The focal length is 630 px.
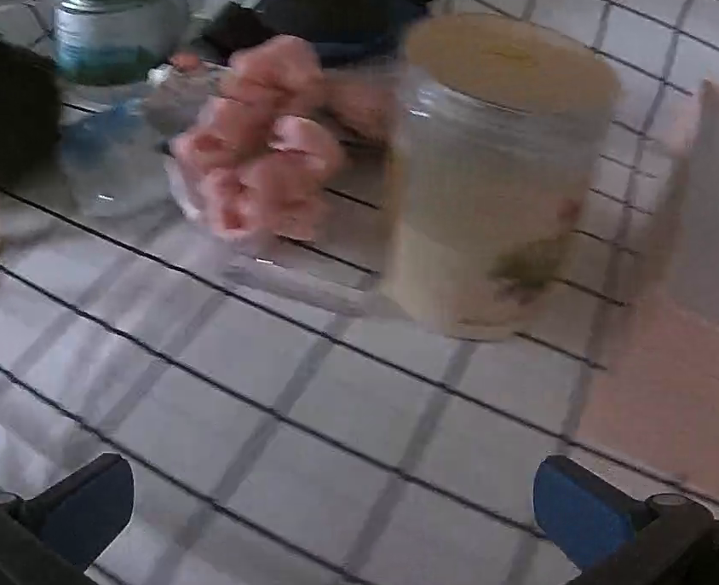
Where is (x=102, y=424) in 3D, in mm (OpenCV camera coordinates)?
(-88, 45, 202)

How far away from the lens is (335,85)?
0.26 meters

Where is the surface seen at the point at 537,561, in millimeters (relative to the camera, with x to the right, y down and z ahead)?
(57, 84, 182)

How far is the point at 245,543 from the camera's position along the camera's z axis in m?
0.18

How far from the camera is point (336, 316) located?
244 mm

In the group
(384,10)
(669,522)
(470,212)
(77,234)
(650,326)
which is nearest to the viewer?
(669,522)

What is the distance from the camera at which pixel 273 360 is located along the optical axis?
228 mm

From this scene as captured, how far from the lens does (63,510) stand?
0.10 m

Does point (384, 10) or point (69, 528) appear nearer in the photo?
point (69, 528)

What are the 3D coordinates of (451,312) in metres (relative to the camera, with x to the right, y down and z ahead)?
(0.034, 0.007, 0.231)

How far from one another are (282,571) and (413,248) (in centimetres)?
11.6

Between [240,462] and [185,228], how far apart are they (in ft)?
0.38

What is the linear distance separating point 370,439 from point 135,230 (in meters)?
0.14

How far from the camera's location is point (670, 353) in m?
0.17

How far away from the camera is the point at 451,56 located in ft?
0.62

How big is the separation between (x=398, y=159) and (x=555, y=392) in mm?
103

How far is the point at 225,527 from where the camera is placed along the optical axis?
182mm

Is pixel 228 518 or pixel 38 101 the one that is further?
pixel 38 101

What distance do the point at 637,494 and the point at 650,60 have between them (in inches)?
10.70

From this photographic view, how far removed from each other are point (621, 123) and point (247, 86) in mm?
238

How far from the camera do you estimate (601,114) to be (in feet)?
0.58

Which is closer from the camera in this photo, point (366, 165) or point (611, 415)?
point (611, 415)

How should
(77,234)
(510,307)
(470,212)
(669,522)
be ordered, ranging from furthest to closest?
1. (77,234)
2. (510,307)
3. (470,212)
4. (669,522)
